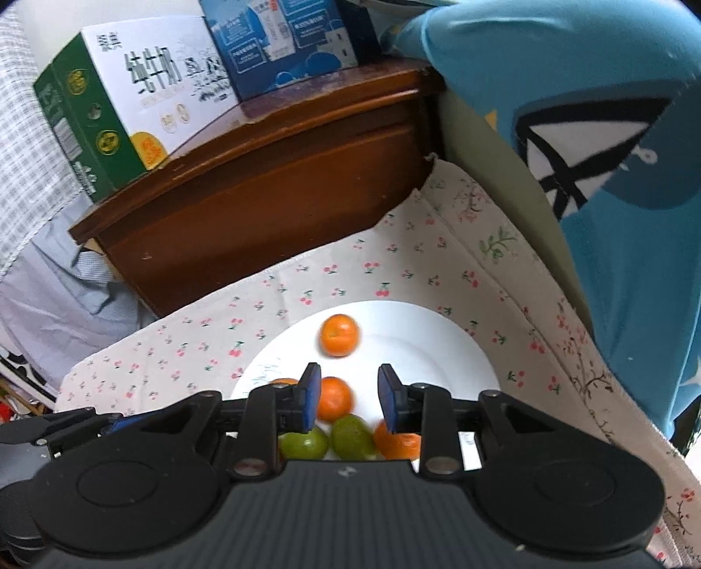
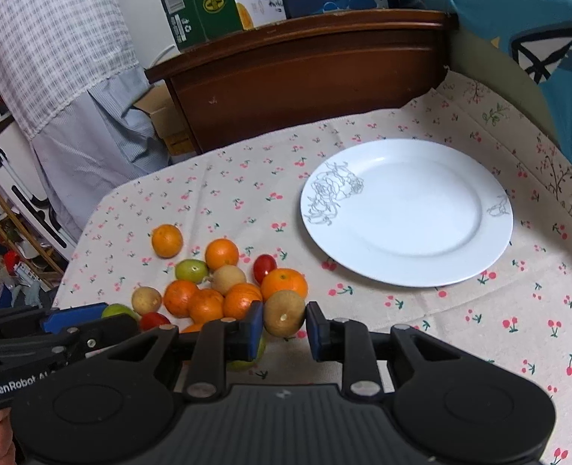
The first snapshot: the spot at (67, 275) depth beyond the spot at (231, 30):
8.3 centimeters
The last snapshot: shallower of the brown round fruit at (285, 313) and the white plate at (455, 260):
The brown round fruit
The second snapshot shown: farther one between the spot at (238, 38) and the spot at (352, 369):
The spot at (238, 38)
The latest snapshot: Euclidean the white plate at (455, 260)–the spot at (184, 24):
45.6 centimeters
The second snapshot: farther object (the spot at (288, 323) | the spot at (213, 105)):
The spot at (213, 105)
